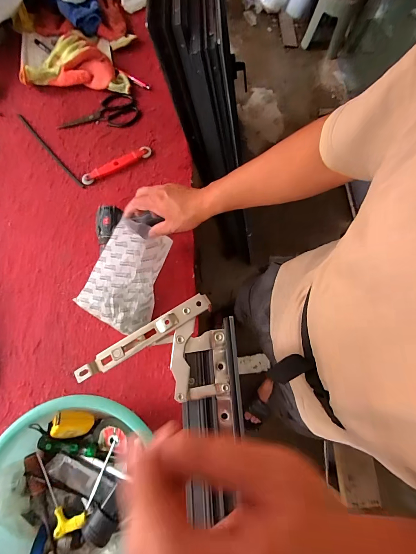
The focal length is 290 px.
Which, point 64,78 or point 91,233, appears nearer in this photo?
point 91,233

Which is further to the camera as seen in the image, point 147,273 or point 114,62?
point 114,62

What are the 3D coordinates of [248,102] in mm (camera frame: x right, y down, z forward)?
(279, -1209, 2021)

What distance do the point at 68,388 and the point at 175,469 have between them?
21.95 inches

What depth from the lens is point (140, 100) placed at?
2.797ft

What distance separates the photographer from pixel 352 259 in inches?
12.52

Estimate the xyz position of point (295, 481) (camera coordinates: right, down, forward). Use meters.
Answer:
(0.052, 0.122, 0.173)

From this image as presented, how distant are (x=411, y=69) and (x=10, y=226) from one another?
822 millimetres

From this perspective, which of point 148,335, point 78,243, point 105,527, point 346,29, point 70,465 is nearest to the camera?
point 148,335

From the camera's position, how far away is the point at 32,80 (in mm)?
829

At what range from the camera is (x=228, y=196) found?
499 millimetres

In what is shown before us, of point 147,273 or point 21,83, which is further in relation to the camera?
point 21,83

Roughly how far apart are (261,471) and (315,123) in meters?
0.424

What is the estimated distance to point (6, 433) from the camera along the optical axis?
49.9cm

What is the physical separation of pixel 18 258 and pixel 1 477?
1.473ft

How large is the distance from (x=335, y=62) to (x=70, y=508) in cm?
297.2

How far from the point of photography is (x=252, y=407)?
1353 millimetres

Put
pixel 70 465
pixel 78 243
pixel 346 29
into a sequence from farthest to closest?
pixel 346 29
pixel 78 243
pixel 70 465

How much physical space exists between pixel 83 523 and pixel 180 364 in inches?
16.97

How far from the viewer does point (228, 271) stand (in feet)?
5.178

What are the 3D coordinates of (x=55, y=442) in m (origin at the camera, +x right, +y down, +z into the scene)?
(-0.288, 0.314, 0.551)

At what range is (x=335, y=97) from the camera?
2.083 m

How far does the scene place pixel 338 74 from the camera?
2227 millimetres
